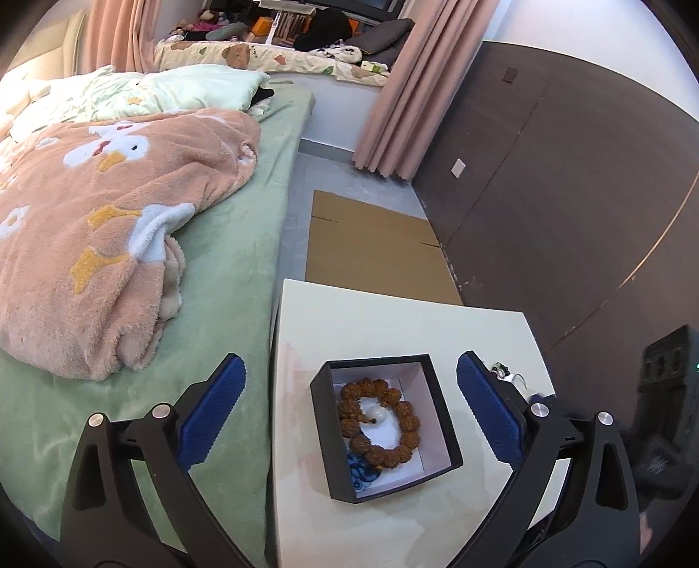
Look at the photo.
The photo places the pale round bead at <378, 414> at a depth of 9.1 inches.
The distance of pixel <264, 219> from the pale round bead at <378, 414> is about 12.6 inches.
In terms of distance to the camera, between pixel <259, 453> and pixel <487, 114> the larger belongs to pixel <487, 114>.
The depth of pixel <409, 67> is 43.1 inches.
